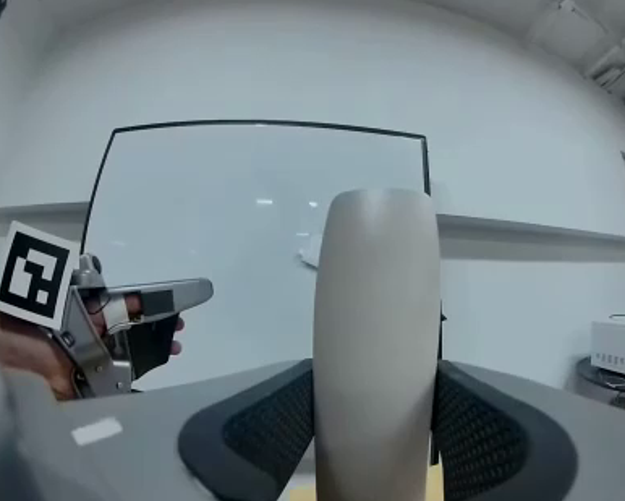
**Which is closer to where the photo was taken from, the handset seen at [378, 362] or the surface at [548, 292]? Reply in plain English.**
In the depth comparison of the handset seen at [378, 362] and the surface at [548, 292], the closer one is the handset seen at [378, 362].

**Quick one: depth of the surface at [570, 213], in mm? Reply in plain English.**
The camera is separated from the surface at [570, 213] by 833 millimetres.

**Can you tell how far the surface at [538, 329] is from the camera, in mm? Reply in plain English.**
Looking through the camera, the surface at [538, 329] is about 871 millimetres away.

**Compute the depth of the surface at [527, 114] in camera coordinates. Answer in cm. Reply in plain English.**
Looking through the camera, the surface at [527, 114] is about 97.0 centimetres away.

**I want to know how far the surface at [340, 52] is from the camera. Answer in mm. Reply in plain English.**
The surface at [340, 52] is at a depth of 1064 millimetres.

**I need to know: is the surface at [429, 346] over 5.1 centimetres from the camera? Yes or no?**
yes

